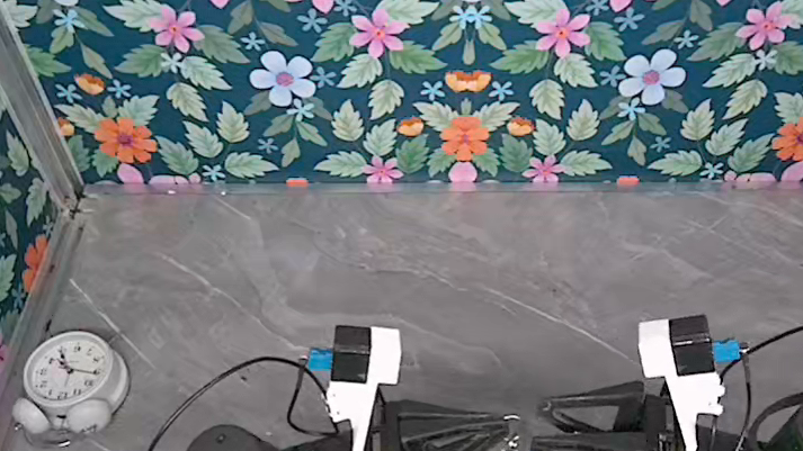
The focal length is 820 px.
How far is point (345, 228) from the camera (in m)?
1.184
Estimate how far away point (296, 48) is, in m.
1.085
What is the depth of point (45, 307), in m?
1.132
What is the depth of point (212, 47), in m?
1.081
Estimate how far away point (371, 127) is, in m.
1.182
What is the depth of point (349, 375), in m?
0.556
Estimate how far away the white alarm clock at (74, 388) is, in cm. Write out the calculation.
Edges: (54, 444), (93, 332)
Actual size ≈ 13.7 cm
Size in pixels = √((93 − 54)² + (444 − 332)²) = 119 px
Depth = focal length × actual size ÷ size in pixels = 820 × 13.7 ÷ 119 = 94.4 cm
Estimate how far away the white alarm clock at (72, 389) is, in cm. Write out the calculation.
Edges: (23, 372), (122, 406)
Actual size ≈ 12.1 cm
Size in pixels = √((122 − 23)² + (406 − 372)²) = 105 px
Depth = focal length × actual size ÷ size in pixels = 820 × 12.1 ÷ 105 = 94.5 cm
